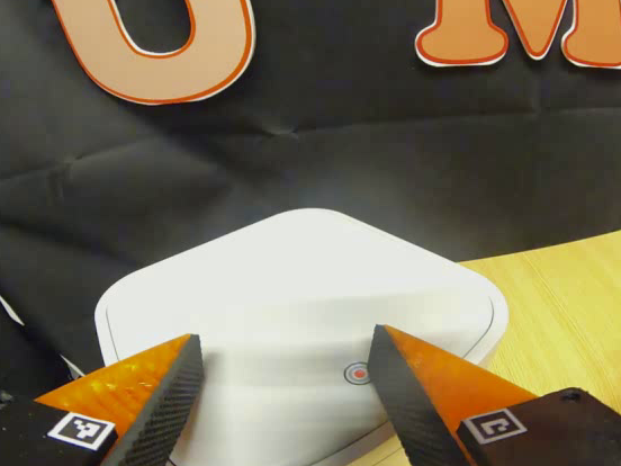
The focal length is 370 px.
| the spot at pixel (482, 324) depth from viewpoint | 194 millimetres |
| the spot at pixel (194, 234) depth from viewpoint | 561 millimetres |
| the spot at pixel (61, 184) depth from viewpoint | 448 millimetres |
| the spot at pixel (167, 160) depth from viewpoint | 459 millimetres |
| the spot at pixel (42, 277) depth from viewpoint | 547 millimetres |
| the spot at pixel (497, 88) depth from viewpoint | 376 millimetres |
